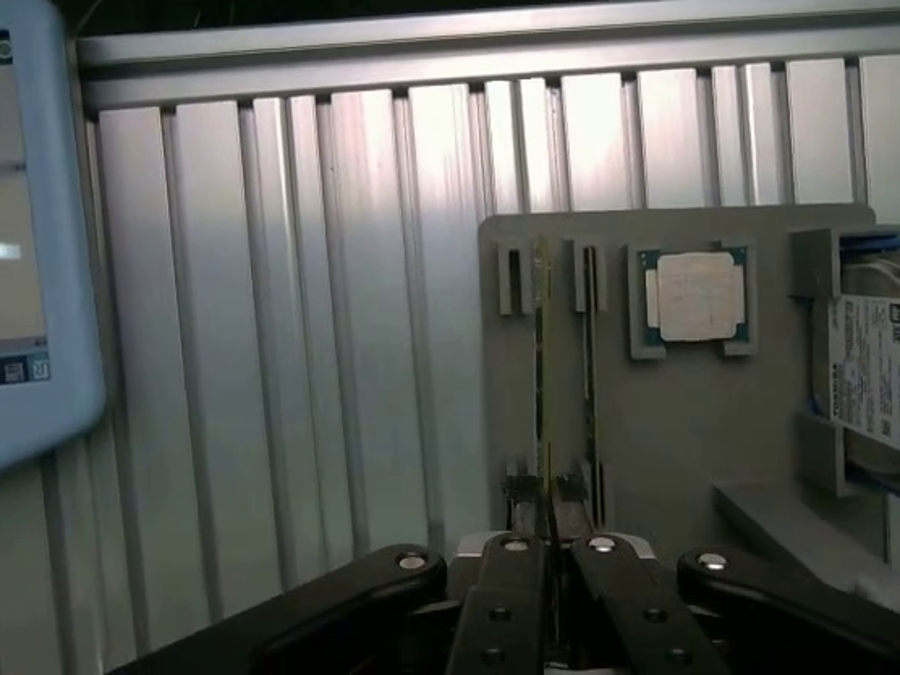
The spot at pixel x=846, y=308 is 0.05 m above the work surface.
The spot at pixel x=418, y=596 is 0.24 m above the work surface.
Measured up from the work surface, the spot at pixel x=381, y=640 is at 0.24 m.
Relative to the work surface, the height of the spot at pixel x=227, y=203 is 0.00 m.
